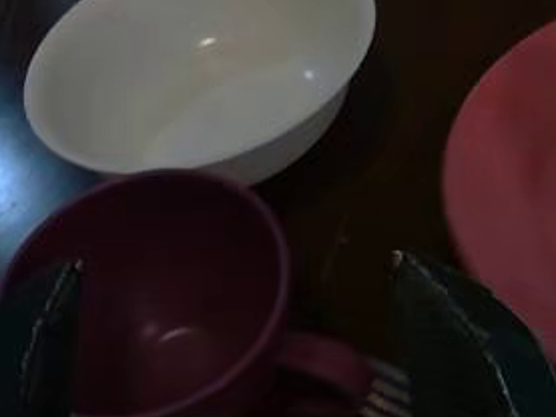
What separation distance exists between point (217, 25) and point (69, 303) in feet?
1.026

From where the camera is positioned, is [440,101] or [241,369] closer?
[241,369]

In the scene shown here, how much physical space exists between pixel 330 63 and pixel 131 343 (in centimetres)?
16.2

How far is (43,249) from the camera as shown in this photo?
0.885ft

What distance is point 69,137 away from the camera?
0.334 metres

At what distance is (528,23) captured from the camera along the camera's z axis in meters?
0.381

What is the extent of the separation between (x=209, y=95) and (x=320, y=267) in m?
0.121

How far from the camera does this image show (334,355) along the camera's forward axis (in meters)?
0.240

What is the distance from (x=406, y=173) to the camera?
33.1 cm

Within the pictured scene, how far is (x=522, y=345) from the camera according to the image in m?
0.086

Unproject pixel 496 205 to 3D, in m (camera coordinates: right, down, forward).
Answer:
(0.075, -0.001, 0.298)

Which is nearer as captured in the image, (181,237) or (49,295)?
(49,295)

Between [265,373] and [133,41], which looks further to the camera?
[133,41]

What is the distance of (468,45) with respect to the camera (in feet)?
1.243

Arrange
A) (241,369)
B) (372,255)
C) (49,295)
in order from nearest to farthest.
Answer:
(49,295)
(241,369)
(372,255)

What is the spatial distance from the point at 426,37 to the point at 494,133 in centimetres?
8.9

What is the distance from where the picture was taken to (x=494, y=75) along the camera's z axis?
1.084 ft

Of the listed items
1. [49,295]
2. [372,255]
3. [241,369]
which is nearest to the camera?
[49,295]

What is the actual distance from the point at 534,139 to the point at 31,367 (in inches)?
10.80

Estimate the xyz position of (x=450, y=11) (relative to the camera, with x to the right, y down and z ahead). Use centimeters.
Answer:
(8.1, -9.4, 39.9)

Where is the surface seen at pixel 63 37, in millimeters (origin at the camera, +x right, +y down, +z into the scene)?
(-102, -81, 373)

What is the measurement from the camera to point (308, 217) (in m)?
0.328

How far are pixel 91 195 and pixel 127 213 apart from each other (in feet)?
0.046
